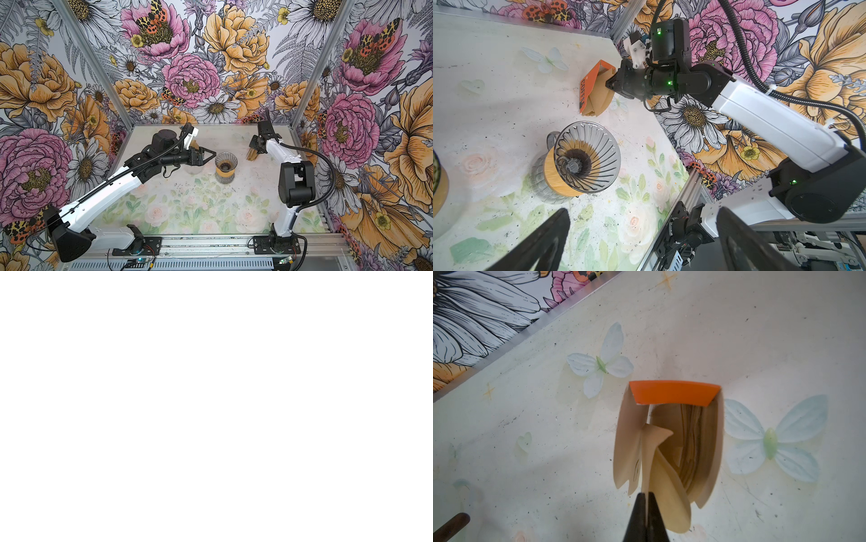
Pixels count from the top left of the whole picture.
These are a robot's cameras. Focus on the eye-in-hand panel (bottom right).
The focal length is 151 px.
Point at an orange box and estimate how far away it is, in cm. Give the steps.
Position in the image: (674, 392)
Edges: (614, 450), (720, 460)
Size in the image = √((720 − 614)² + (460 − 450)²) = 106 px
Physical size ≈ 6.9 cm
Distance from the camera = focal length × physical size / size in the image = 151 × 6.9 / 106 = 9.8 cm
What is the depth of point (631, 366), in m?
0.222
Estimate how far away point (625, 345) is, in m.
0.227
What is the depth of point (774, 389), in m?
0.173
